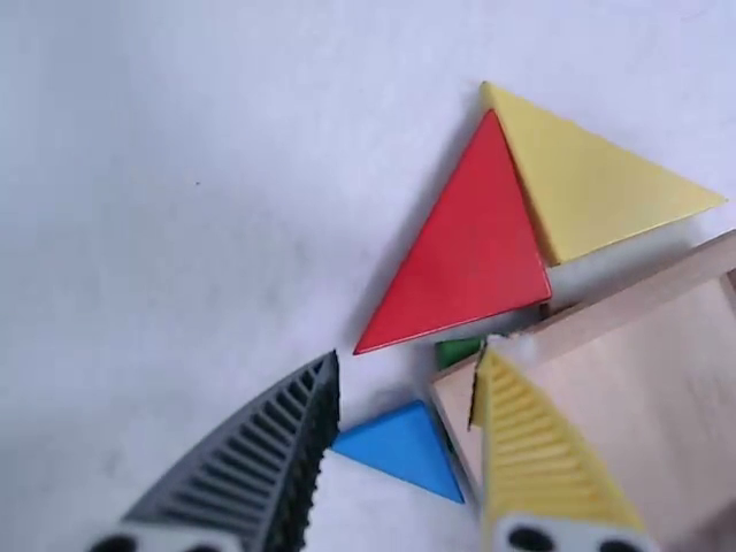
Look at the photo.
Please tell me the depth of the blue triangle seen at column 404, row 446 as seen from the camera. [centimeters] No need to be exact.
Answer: approximately 16 cm
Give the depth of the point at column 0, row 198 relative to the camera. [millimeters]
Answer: approximately 167 mm
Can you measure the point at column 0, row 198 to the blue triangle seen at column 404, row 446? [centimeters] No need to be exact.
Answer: approximately 15 cm
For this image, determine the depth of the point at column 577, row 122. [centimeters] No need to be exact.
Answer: approximately 19 cm
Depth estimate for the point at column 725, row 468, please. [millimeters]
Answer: approximately 178 mm
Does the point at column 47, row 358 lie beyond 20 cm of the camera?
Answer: no
